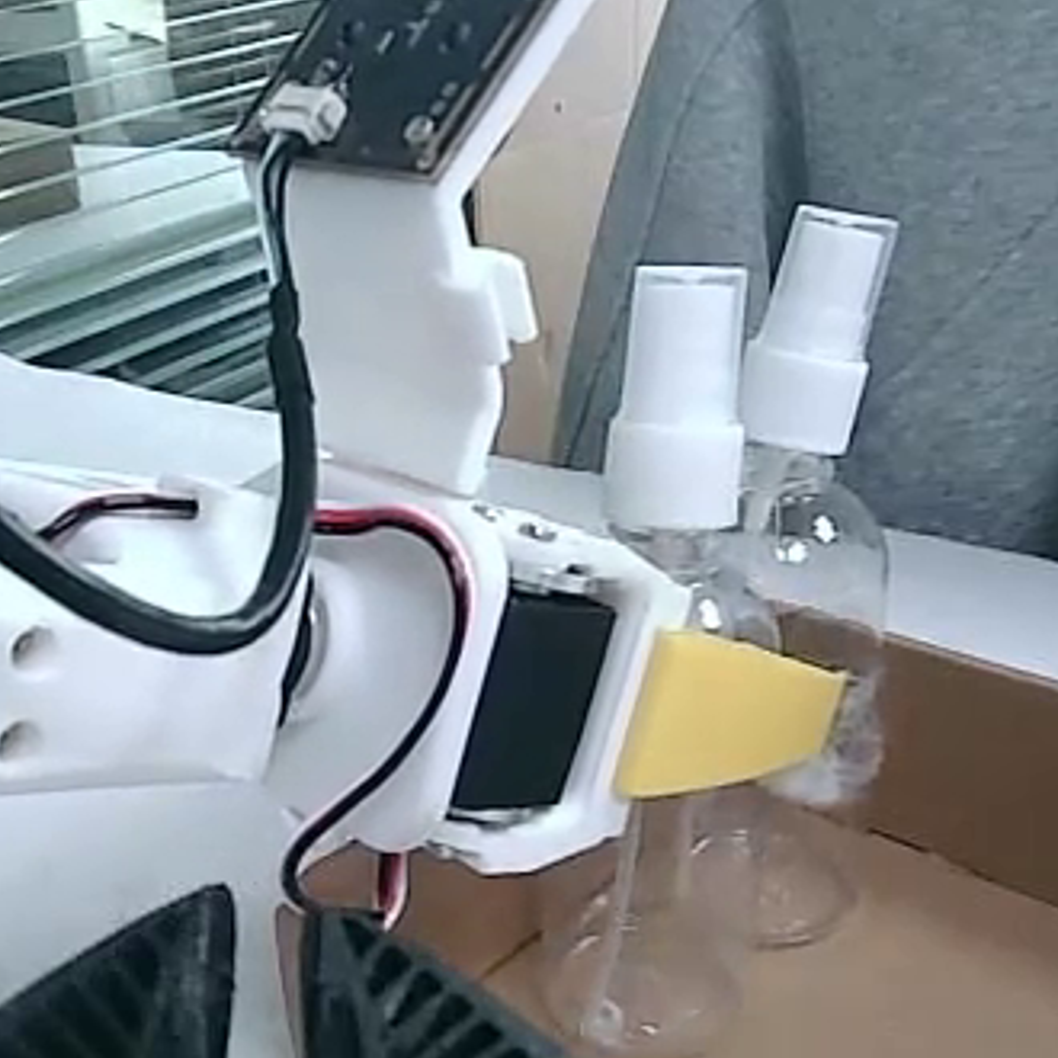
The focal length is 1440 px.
How wide does the hand have to open to take the white cap at pixel column 803, row 373?
=> 20 millimeters.
Range to the bottle at pixel column 809, row 533?
=> 291 millimeters.
How much length does the white cap at pixel column 803, row 373 have?
=> 42 millimeters.
